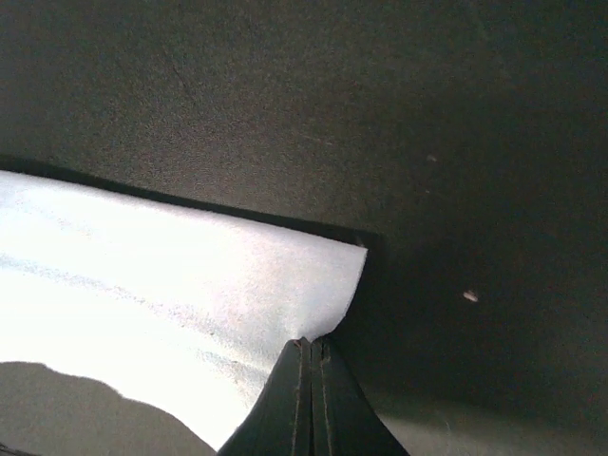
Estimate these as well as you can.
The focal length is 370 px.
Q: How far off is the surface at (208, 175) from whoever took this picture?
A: Looks like 0.098 m.
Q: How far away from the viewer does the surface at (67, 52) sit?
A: It's roughly 0.099 m from the lens.
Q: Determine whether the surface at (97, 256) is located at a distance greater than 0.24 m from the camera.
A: no
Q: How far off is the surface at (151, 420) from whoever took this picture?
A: Around 0.120 m.
